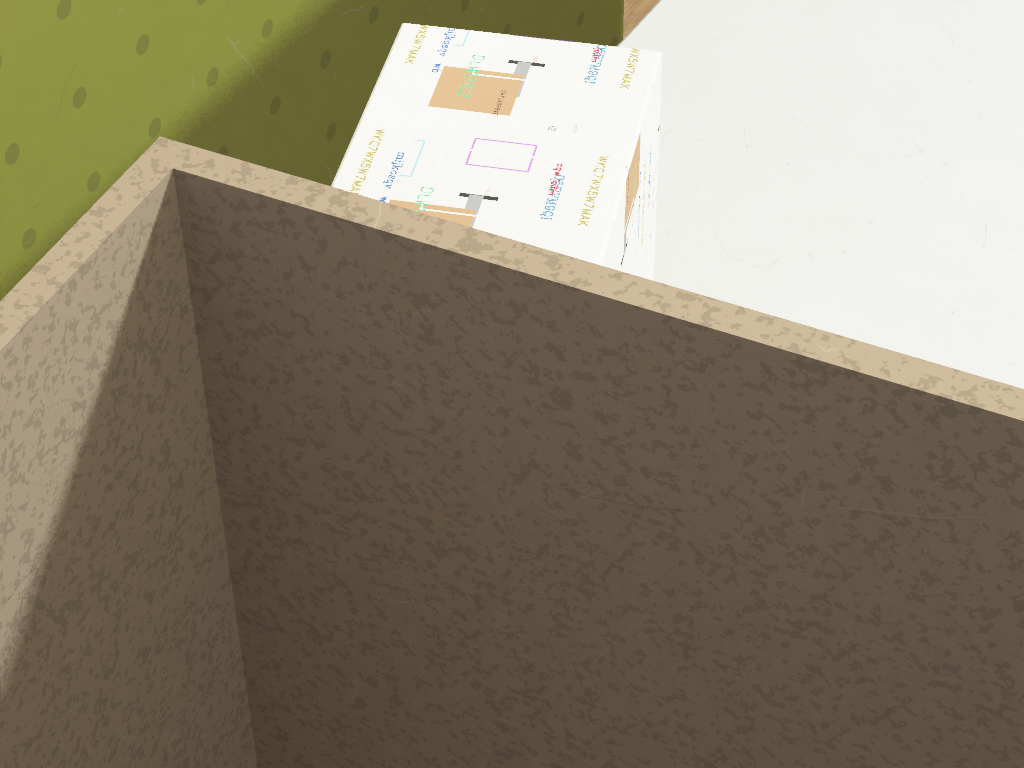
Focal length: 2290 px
the point at column 934, row 239/the point at column 314, row 344 farther from lens - The point at column 934, row 239.
estimated depth of the point at column 951, row 430 - 41 cm.
foreground pick, the point at column 863, row 534 vs the point at column 442, row 662 - The point at column 863, row 534.
the point at column 951, row 717 depth - 46 cm.
the point at column 515, row 216 / the point at column 442, row 662 distance - 11 cm.
